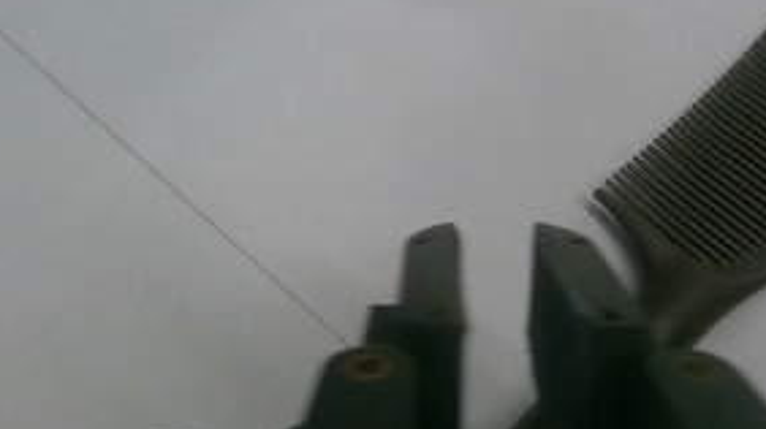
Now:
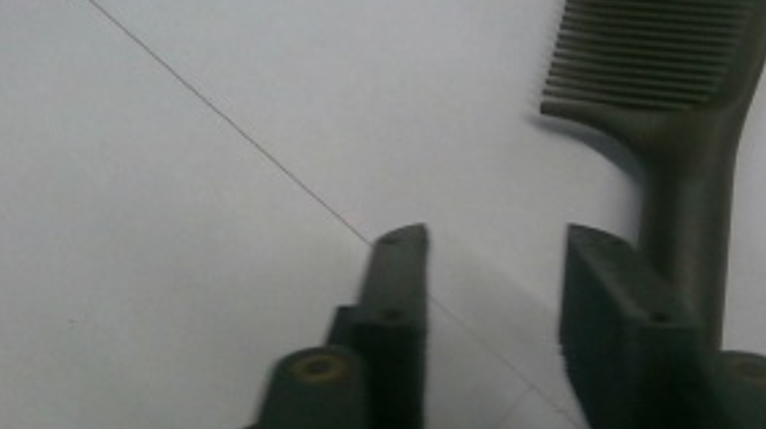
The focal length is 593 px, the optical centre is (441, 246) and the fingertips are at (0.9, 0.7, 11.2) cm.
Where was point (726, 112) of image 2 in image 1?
[734, 282]
